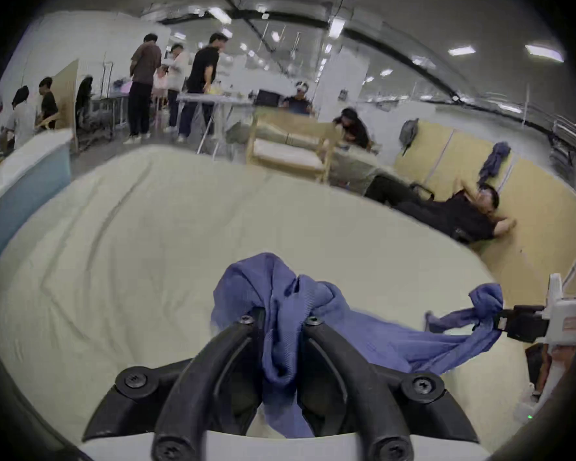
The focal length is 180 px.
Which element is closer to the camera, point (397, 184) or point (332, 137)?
point (332, 137)

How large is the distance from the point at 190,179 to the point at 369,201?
0.689 m

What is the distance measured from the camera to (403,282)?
39.1 centimetres

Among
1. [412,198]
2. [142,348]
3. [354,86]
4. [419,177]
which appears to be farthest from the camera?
[354,86]

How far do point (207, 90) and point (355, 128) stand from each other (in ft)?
7.273

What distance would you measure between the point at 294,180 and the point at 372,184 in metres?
0.832

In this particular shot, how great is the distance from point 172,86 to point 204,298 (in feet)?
11.602

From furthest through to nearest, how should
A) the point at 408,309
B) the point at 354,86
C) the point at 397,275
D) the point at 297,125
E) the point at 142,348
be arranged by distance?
the point at 354,86, the point at 297,125, the point at 397,275, the point at 408,309, the point at 142,348

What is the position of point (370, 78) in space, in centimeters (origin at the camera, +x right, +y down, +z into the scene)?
(283.3, -515.1, 447.8)

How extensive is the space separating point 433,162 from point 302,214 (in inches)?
92.73

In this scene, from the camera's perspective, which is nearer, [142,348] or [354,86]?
[142,348]

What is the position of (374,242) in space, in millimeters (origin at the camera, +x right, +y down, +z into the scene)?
(248, 35, 496)

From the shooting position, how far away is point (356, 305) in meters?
0.310

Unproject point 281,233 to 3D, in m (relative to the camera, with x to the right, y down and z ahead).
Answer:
(-0.015, 0.006, 0.412)

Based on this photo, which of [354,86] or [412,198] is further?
[354,86]

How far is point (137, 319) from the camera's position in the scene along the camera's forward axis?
0.176 metres

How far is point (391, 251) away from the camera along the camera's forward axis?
0.482 m

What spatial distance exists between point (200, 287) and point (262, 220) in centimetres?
22.0

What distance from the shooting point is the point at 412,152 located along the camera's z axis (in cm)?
223.7

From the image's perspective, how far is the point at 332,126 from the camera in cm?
84.4

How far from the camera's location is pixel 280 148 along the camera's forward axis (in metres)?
1.179

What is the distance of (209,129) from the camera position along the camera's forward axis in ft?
4.534

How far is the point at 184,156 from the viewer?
0.604 m
